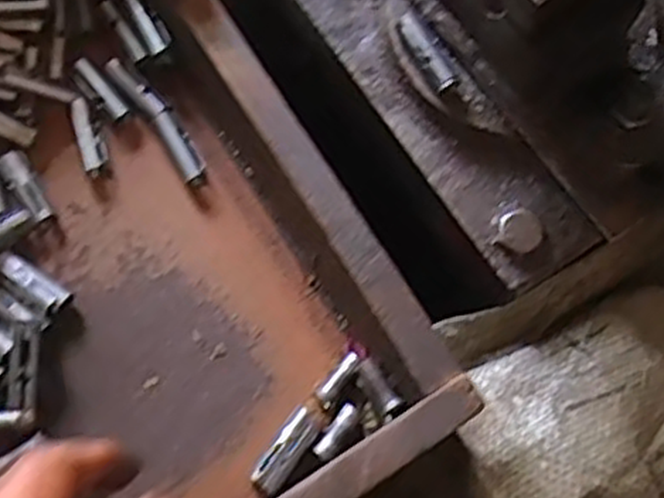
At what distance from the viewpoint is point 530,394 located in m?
0.378

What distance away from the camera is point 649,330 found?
1.275ft

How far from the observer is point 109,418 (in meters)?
0.370

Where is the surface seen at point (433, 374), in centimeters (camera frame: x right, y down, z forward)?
(4.0, 4.9, 33.5)

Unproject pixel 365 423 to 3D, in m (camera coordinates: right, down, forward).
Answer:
(0.015, 0.077, 0.375)

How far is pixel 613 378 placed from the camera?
1.230ft

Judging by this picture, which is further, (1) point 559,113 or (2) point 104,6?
(2) point 104,6

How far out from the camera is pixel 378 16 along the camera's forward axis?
400mm

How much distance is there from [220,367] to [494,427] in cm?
12.5

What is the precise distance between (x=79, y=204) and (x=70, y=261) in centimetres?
2.7

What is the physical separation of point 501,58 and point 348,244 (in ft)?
0.350

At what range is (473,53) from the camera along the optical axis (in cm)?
37.6

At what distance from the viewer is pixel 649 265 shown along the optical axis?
41.2 centimetres

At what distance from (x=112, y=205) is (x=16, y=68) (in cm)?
7.9

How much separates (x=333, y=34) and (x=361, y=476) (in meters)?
0.206

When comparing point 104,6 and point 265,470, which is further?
point 104,6

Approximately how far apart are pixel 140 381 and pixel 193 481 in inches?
1.94

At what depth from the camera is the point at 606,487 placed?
1.176ft

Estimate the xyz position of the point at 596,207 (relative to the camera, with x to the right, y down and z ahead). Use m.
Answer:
(0.113, -0.018, 0.361)

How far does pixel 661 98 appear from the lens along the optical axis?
37.6 centimetres
